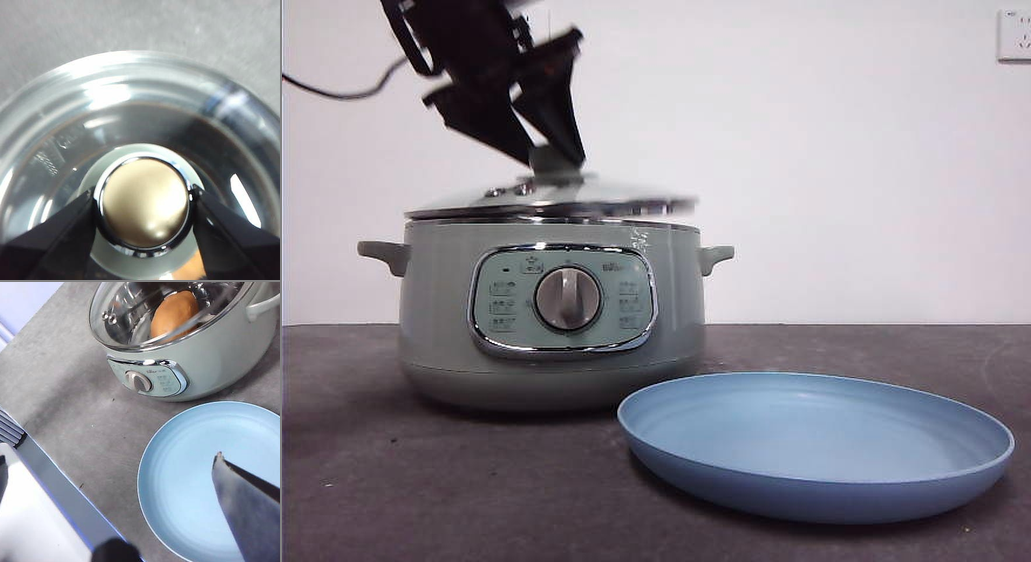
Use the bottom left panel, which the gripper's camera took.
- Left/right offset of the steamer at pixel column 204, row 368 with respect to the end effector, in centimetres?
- Right 11.7cm
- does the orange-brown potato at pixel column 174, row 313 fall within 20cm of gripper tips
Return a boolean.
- False
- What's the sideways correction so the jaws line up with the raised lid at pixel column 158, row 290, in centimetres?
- Right 7.6cm
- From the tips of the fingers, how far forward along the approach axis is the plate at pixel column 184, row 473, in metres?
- Approx. 0.211m
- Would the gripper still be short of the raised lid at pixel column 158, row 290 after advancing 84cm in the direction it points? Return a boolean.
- False
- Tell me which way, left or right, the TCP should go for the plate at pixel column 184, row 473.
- Right
